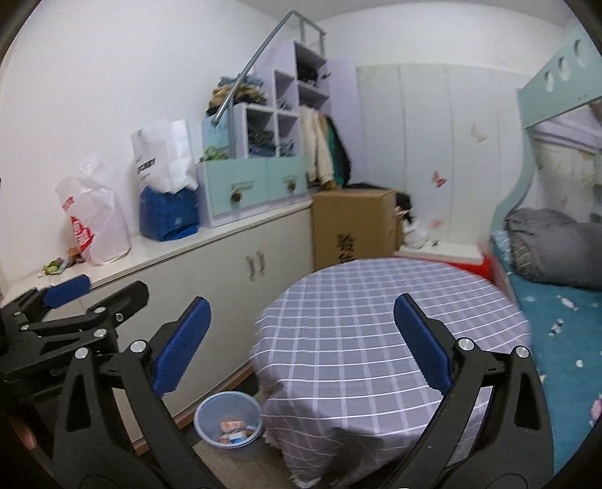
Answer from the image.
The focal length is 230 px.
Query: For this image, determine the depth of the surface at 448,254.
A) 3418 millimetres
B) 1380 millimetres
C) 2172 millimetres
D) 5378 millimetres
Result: B
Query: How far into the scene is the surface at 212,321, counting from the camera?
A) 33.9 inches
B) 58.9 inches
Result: A
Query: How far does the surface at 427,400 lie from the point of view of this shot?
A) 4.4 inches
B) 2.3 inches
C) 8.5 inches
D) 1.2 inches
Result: C
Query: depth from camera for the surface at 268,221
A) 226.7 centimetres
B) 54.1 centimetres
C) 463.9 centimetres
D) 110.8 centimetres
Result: D
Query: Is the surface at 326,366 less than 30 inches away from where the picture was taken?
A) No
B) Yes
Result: B
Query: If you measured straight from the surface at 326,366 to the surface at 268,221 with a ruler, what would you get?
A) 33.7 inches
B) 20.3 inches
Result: A
